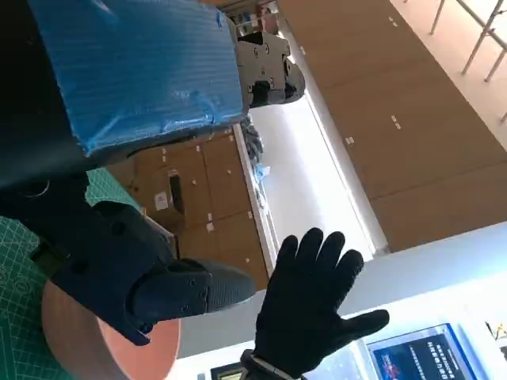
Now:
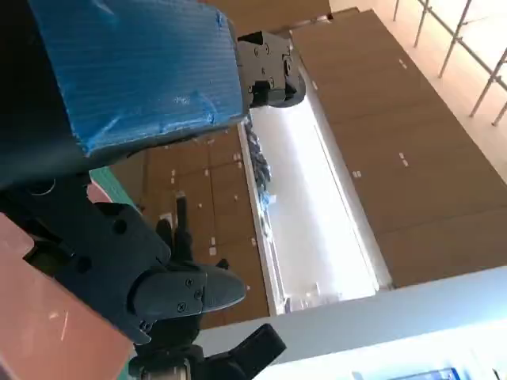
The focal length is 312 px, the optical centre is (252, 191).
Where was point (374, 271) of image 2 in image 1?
[370, 235]
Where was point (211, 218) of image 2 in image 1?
[206, 194]
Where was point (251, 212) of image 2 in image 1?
[246, 186]
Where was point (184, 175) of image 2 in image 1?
[175, 152]
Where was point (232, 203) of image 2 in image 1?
[226, 177]
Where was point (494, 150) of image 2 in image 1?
[487, 106]
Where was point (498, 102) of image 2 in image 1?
[491, 57]
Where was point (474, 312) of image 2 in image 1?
[469, 269]
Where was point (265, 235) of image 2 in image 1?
[261, 207]
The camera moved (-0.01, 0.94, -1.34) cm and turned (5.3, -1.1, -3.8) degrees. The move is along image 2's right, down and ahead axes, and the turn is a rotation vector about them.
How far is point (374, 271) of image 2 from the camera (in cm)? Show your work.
Same point in image 1: (370, 235)
Lens distortion: small
Corrected for the turn = (370, 235) rotated by (-5.3, 1.1, 3.8) degrees = (375, 274)
Parallax in y = 274 - 271 = 3 px, too small to triangulate
Estimated depth ≈ 171.9 cm
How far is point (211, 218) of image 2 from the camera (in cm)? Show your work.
Same point in image 1: (206, 194)
Lens distortion: small
Corrected for the turn = (206, 194) rotated by (-5.3, 1.1, 3.8) degrees = (211, 220)
Parallax in y = 220 - 218 = 2 px, too small to triangulate
Estimated depth ≈ 206.3 cm
